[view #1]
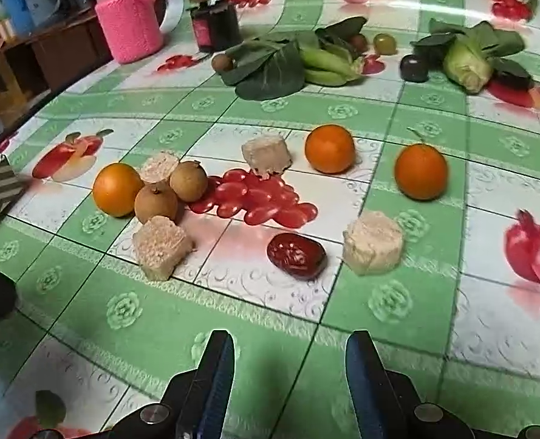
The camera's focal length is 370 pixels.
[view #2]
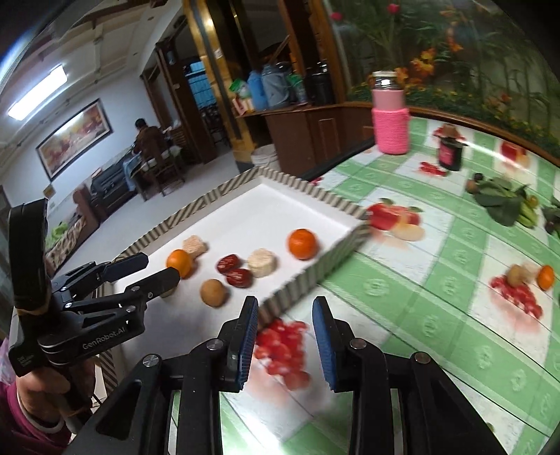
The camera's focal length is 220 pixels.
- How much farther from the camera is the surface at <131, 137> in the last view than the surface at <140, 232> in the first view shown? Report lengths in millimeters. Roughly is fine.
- 3146 millimetres
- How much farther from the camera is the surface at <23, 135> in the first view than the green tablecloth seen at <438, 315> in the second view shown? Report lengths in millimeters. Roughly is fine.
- 225 millimetres
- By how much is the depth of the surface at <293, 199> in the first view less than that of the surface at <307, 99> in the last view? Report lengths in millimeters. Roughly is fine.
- 1029 millimetres
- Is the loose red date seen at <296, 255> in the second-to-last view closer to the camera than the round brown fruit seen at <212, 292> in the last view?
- Yep
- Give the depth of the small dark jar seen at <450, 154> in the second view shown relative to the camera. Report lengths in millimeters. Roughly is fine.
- 287 millimetres
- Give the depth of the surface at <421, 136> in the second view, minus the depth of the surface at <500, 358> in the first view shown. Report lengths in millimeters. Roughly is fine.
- 290 millimetres
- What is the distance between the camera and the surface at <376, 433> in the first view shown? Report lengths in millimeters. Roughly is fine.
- 72 millimetres
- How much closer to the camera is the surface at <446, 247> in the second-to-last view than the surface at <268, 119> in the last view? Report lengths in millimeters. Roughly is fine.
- 1267 millimetres
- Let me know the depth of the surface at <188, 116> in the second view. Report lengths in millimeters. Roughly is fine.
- 2777 millimetres
